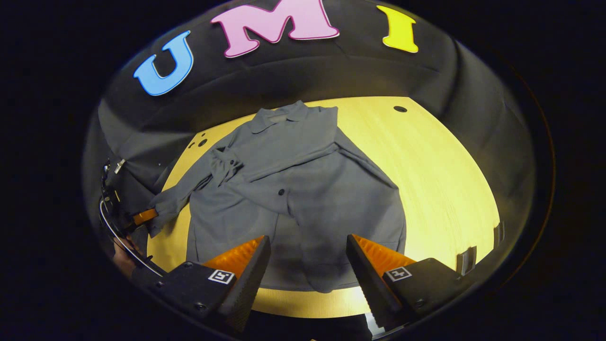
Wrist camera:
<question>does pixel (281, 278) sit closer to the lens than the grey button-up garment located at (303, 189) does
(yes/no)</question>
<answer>Yes</answer>
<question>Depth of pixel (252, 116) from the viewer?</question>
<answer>59.5 centimetres</answer>
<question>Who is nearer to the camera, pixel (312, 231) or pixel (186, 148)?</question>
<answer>Pixel (312, 231)</answer>
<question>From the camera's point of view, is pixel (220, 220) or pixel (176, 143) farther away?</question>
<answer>Pixel (176, 143)</answer>
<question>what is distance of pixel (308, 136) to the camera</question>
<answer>40.2 centimetres</answer>
